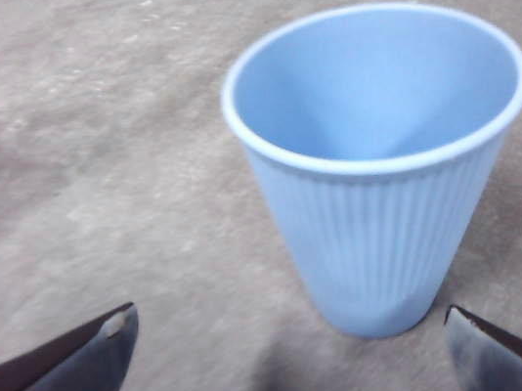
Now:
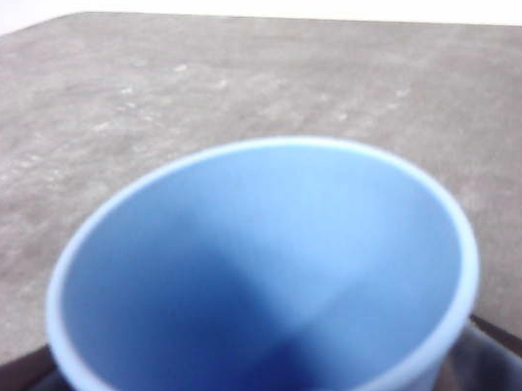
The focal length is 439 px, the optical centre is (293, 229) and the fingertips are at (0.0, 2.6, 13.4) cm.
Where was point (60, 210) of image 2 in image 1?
[115, 115]
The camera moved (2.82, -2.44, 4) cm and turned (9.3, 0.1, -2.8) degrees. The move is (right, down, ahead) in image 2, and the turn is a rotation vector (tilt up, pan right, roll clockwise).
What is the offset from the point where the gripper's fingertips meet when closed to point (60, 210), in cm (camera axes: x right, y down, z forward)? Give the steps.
In image 1: (115, 115)
Lens distortion: small
Without the rotation = (115, 115) rotated by (-9.3, -0.1, 2.8) degrees = (123, 180)
Disparity in x = 123 - 60 = 63 px
Pixels from centre = 123 - 293 = -170 px
Depth = (focal length · move right - pixels from centre · move ahead) / disparity = (439 · 2.82 - (-170) · 4) / 63 = (1237.98 - (-680)) / 63 = 1917.98 / 63 = 30.4 cm
Right of the camera = (x - centre x) · depth / focal length = (60 - 293) · 30.4 / 439 = -16.1 cm
Down from the camera = (y - centre y) · depth / focal length = (210 - 229) · 30.4 / 439 = -1.3 cm
From the fingertips = (right, down, depth) - fingertips = (-16.1, -1.3, 30.4) - (0.0, 2.6, 13.4) = (-16.1, -3.9, 17.0) cm
Would the fingertips close on that exact spot? no
